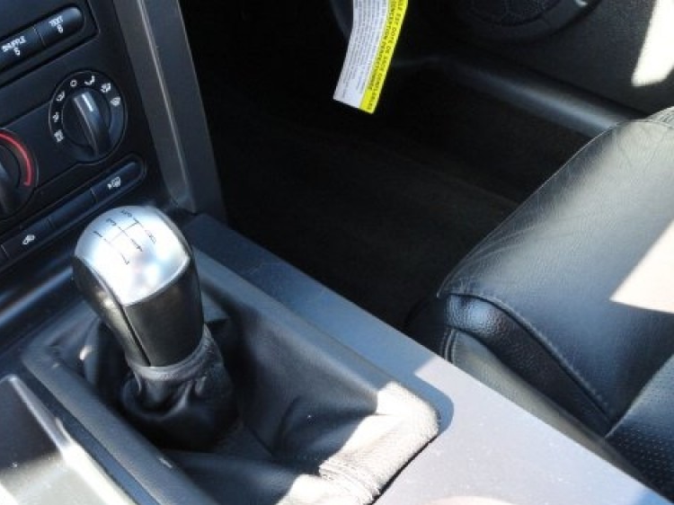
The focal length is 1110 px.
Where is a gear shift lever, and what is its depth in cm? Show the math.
Location: (156, 326)
Edge pixels: (113, 209), (200, 449)
Span in pixels = sqrt((200 - 113)**2 + (449 - 209)**2) = 255 px
Real span ~ 11.5 cm
Depth = focal length * real span / span in pixels = 1110 * 11.5 / 255 = 50.1 cm
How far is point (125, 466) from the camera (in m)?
0.501
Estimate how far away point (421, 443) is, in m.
0.494
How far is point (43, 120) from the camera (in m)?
0.566
